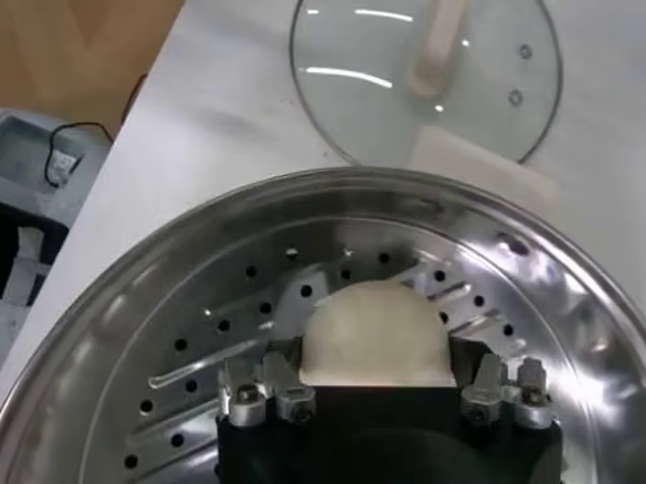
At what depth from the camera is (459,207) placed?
20.8 centimetres

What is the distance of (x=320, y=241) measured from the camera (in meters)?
0.238

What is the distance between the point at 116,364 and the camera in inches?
8.72

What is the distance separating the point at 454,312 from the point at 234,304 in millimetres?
125

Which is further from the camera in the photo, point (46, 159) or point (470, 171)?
point (46, 159)

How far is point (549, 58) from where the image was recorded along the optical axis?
0.442m

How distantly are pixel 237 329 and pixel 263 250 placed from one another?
5.0 centimetres

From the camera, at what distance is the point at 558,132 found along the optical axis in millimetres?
430

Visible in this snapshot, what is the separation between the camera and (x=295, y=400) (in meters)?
0.146

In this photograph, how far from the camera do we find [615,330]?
0.185m

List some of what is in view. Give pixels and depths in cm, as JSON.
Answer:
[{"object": "perforated floor", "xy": [194, 357], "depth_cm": 24.1}]

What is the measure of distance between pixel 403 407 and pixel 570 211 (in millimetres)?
357

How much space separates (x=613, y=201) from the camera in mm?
421

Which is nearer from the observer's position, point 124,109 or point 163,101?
point 163,101

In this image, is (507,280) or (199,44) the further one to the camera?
(199,44)

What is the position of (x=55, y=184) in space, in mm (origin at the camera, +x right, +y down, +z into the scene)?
(-565, -122, 954)

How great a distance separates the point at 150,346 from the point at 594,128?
462 mm

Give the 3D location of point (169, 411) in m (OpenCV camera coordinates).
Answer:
(-0.082, 0.091, 0.237)
